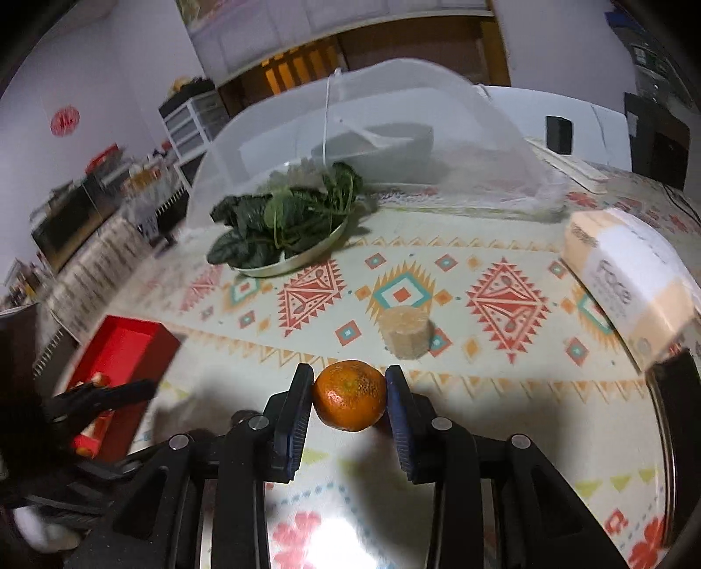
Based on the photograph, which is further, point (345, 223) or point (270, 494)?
point (345, 223)

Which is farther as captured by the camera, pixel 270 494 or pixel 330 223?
pixel 330 223

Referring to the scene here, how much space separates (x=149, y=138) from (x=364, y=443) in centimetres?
221.8

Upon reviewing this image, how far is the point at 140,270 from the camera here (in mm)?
504

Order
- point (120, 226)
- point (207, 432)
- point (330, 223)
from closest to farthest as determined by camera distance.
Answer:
point (207, 432) < point (330, 223) < point (120, 226)

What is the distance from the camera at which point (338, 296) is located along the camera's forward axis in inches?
9.91

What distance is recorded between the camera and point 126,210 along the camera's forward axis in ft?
3.435

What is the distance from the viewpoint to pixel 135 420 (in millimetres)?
201

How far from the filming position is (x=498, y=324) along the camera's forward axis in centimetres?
18.2

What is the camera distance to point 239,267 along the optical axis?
303 millimetres

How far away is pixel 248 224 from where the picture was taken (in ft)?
0.941

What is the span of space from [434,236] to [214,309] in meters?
0.268

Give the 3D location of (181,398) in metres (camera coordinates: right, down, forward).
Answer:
(-0.161, 0.094, 0.216)

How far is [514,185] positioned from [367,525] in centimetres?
33.8

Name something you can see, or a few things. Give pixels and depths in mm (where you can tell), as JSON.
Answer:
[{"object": "pale cut cylinder", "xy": [405, 331], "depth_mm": 172}, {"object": "tissue box", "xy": [631, 285]}, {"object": "patterned cloth", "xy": [307, 302], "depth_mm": 257}, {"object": "white mesh food cover", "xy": [373, 131]}]

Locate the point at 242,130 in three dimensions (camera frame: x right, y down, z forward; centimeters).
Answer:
(-20.2, -33.7, 42.0)

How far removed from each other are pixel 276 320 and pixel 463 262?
187 mm

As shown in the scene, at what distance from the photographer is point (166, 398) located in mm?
221
